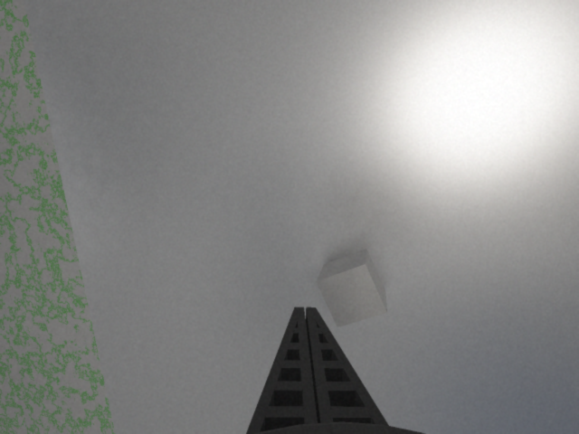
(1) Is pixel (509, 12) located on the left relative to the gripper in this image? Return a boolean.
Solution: False
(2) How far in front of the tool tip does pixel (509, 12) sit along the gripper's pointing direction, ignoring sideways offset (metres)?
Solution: Still 0.132 metres.
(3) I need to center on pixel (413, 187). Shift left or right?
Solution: Right, that's it.
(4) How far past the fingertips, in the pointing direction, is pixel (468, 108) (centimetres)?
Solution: 12.8 centimetres or so.
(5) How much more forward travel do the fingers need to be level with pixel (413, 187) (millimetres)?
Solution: Close to 129 millimetres.
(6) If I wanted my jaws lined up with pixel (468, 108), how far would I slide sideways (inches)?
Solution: Maybe 4.9 inches to the right.
